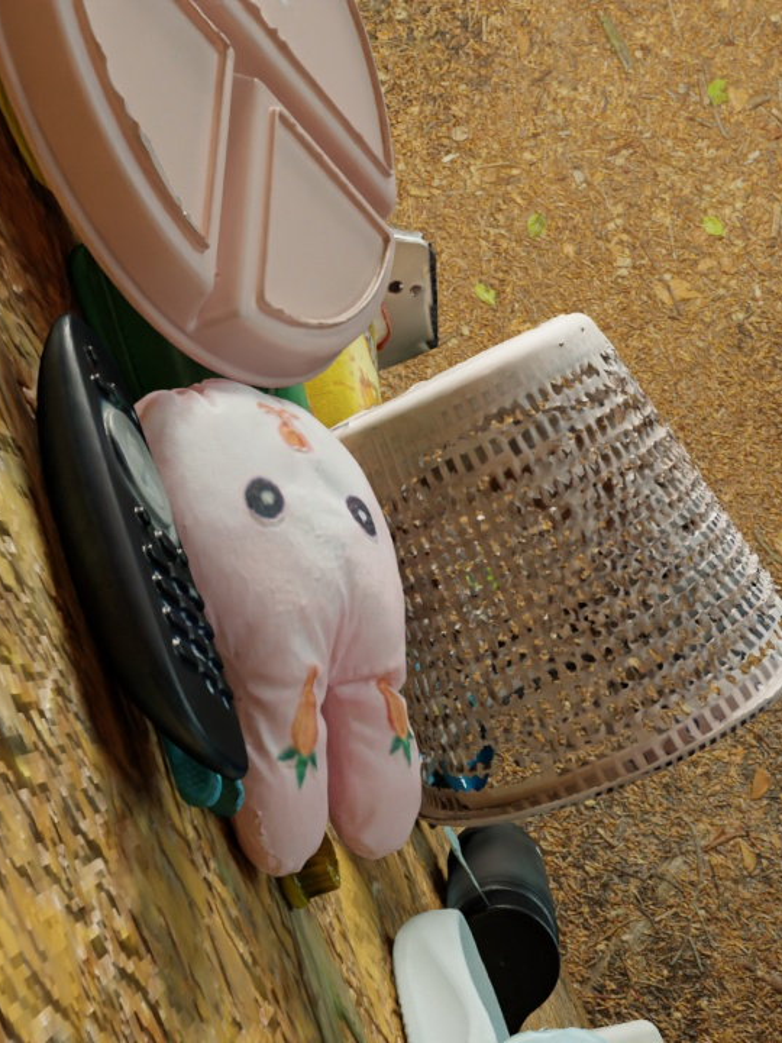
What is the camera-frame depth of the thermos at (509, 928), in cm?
81.9
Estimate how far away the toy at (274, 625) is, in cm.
41.5
